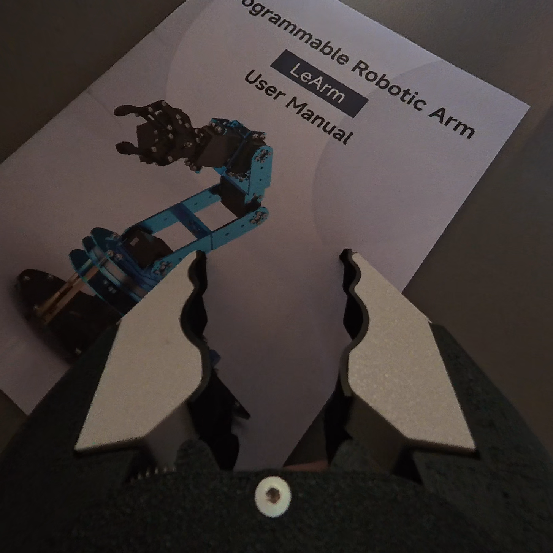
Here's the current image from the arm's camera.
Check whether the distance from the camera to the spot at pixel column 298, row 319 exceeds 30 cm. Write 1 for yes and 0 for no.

0

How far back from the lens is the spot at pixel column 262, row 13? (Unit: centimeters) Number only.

20.1

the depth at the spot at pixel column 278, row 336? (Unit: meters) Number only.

0.144

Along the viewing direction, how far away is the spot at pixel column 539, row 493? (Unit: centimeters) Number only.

5.2

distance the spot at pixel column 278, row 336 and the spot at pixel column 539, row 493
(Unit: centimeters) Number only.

10.3

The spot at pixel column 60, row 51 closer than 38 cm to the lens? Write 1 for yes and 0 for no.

1

